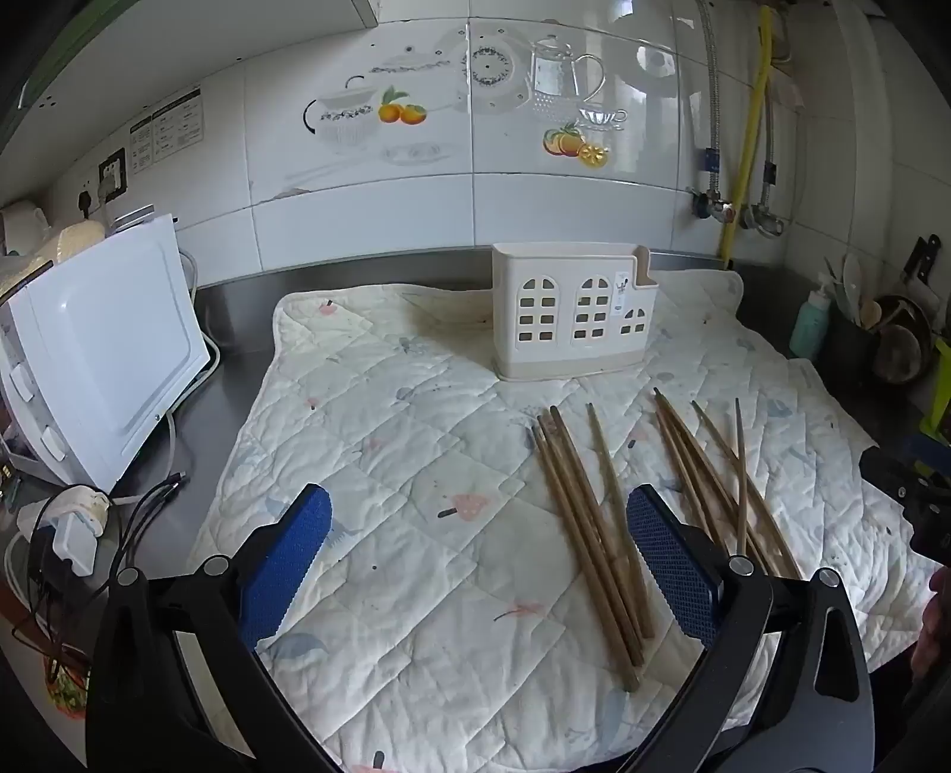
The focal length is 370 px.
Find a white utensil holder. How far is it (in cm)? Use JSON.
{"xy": [572, 307], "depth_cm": 37.2}
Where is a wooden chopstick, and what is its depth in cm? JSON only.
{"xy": [616, 495], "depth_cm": 26.8}
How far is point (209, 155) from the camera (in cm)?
35.7
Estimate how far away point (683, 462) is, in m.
0.293
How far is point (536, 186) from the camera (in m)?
0.467
